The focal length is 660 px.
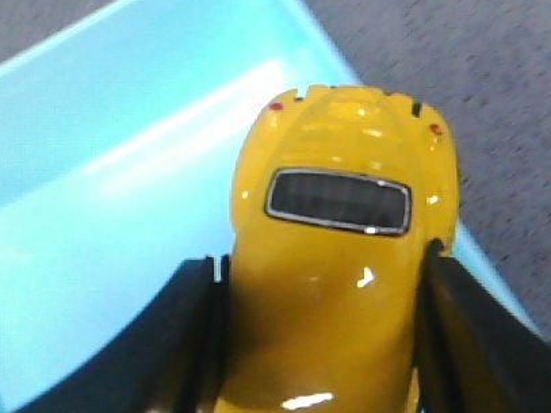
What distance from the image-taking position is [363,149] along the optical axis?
0.409 ft

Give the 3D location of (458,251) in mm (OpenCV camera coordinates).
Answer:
(66, 16, 239)

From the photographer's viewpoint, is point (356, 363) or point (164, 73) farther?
point (164, 73)

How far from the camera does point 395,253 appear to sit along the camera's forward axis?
0.381 feet

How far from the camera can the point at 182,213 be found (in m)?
0.365

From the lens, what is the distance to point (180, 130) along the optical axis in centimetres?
37.5

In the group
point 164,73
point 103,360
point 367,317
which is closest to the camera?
point 103,360

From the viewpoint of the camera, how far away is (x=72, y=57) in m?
0.290

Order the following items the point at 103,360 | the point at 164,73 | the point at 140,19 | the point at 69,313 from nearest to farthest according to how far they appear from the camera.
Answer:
the point at 103,360 → the point at 140,19 → the point at 164,73 → the point at 69,313

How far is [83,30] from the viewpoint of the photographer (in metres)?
0.282

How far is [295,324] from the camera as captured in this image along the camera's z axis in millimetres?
117

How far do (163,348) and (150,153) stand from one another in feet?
0.970

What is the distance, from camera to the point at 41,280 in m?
0.372

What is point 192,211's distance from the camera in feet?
1.193

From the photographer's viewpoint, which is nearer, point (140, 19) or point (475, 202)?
point (140, 19)

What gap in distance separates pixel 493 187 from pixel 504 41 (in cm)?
8.4

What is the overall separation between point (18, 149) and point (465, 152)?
22.4 centimetres

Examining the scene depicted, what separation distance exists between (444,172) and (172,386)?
0.069 meters

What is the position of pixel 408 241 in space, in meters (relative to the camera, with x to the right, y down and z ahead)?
(0.024, 0.006, 0.117)

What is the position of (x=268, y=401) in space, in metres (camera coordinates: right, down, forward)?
(-0.001, 0.034, 0.120)

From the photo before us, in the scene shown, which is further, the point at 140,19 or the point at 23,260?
the point at 23,260

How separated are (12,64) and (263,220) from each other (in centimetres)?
20.4

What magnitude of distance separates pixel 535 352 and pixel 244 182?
6.6 cm
